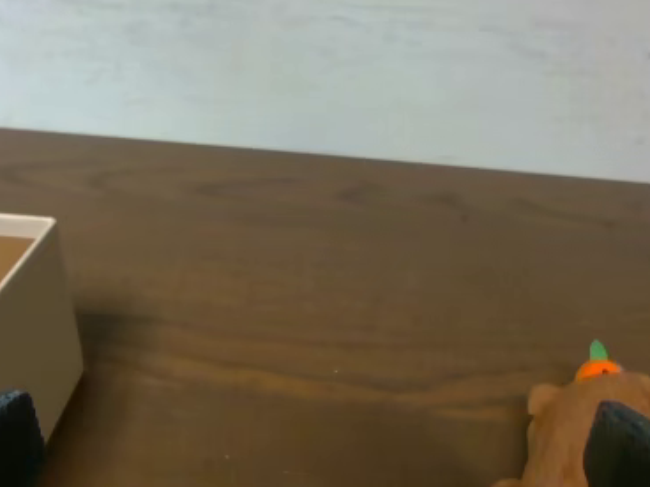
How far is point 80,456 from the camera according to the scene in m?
0.281

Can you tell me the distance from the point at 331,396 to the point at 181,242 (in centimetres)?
19.0

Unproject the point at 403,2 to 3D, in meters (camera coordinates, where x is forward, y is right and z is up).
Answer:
(0.524, 0.072, 0.221)

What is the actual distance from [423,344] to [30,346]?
0.228m

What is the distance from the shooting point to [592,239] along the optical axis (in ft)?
1.654

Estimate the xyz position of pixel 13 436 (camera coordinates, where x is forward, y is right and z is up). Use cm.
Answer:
(8.9, -4.9, -3.1)

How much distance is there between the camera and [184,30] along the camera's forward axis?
1.795 ft

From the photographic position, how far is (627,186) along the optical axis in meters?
0.603

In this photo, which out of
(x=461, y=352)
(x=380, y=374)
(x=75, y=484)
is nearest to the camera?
(x=75, y=484)

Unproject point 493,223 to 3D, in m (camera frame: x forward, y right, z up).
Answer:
(0.516, 0.150, 0.018)

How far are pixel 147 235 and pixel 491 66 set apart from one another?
0.356 m

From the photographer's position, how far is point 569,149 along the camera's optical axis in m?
0.592

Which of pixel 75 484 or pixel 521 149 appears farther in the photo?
pixel 521 149

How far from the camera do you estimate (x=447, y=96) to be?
56.9 centimetres

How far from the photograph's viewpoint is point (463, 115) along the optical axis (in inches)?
22.80

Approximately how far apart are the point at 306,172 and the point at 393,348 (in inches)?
10.16

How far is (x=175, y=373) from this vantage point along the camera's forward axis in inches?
13.12

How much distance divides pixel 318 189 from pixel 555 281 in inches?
8.76

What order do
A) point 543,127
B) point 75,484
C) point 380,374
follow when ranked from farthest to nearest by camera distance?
point 543,127 → point 380,374 → point 75,484

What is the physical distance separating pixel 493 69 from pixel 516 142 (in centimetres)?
8.1

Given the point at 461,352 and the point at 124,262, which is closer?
the point at 461,352

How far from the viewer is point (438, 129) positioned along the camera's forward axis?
0.589m

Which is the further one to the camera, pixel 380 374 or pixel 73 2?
pixel 73 2
